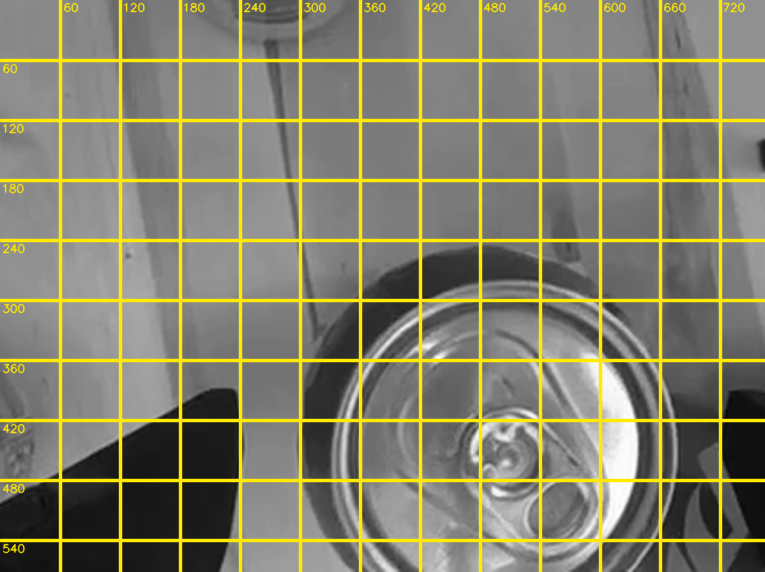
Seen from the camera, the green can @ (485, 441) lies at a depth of 11 cm.
